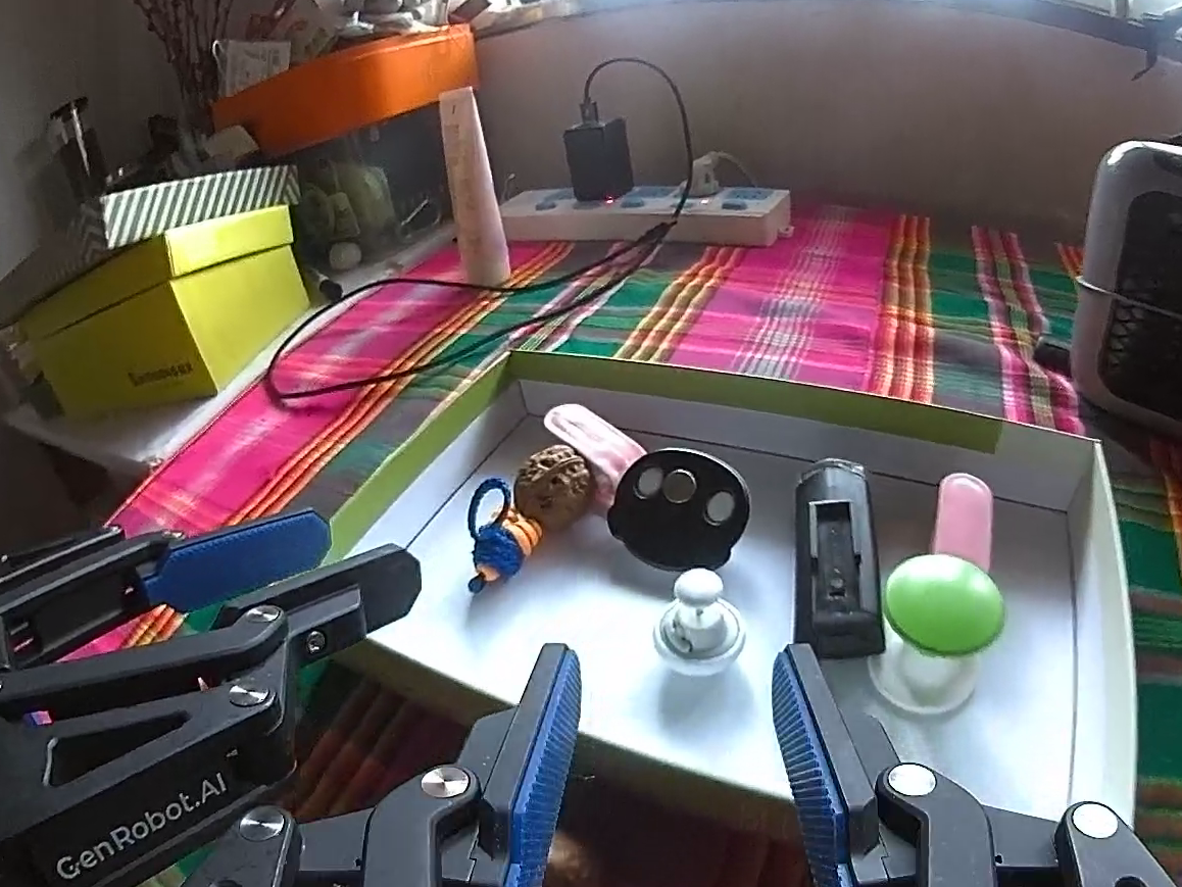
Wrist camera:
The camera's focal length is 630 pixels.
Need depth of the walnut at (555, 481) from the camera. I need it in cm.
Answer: It's about 21.6 cm away.
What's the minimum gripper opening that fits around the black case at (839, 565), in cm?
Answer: It measures about 2.5 cm.
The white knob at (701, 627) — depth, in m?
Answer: 0.166 m or so.
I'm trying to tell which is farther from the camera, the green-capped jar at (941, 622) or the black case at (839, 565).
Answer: My answer is the black case.
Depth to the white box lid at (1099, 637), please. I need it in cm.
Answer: About 14.6 cm from the camera.
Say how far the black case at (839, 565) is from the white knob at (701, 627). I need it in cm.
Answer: Estimated: 4.4 cm.
